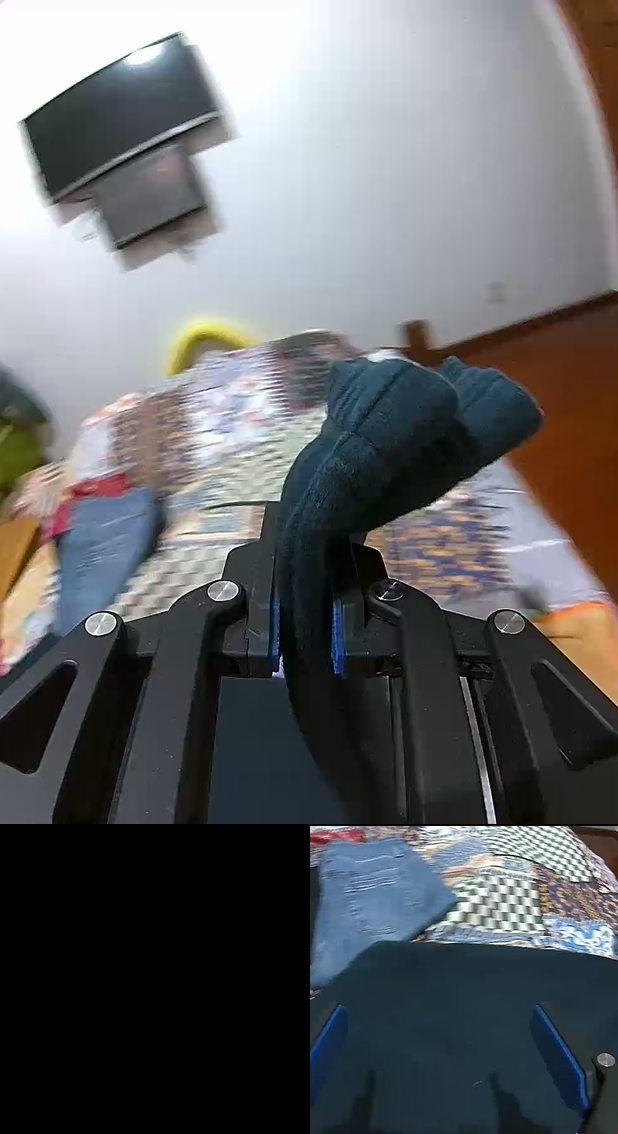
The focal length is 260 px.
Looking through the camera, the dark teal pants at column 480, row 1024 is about 234mm away.
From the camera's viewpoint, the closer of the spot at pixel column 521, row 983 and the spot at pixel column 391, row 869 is the spot at pixel column 521, row 983.
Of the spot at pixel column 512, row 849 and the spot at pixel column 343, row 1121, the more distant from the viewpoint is the spot at pixel column 512, row 849.
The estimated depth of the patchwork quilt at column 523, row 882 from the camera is 393mm.
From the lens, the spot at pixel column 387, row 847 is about 453mm away.
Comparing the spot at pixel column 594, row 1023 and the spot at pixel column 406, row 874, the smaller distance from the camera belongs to the spot at pixel column 594, row 1023.
